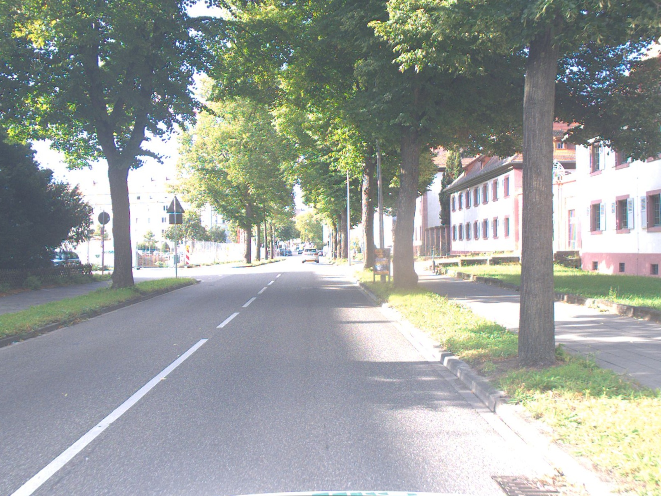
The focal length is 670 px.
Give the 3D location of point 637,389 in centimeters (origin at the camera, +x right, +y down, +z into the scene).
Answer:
(286, 125, 621)

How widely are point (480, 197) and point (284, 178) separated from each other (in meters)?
19.2

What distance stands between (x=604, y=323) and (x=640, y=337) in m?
1.62

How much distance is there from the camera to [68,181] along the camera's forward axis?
92.5ft

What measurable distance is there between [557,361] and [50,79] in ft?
60.1

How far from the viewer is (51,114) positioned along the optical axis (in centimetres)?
2137

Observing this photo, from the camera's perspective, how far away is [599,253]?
115 ft

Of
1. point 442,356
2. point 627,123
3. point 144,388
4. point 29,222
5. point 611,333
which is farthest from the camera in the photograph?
point 29,222

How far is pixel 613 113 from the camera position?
17.2 meters

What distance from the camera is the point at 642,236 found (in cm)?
3043

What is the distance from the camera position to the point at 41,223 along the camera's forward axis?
2713cm

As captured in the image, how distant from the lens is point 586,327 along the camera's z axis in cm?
1114

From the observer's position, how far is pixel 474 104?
1764 centimetres

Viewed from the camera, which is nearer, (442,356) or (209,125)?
(442,356)

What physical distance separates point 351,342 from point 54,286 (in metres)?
17.2

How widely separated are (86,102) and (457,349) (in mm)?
14328

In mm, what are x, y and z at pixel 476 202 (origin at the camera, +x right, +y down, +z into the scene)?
(13475, -3986, 61438)

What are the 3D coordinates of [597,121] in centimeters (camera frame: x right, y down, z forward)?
(686, -309, 1709)

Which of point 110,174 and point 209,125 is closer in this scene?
point 110,174

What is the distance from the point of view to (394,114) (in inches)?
678

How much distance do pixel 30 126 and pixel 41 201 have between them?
4.69 metres

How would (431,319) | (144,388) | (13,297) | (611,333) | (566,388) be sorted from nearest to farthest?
(566,388) < (144,388) < (611,333) < (431,319) < (13,297)

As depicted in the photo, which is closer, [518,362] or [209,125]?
[518,362]
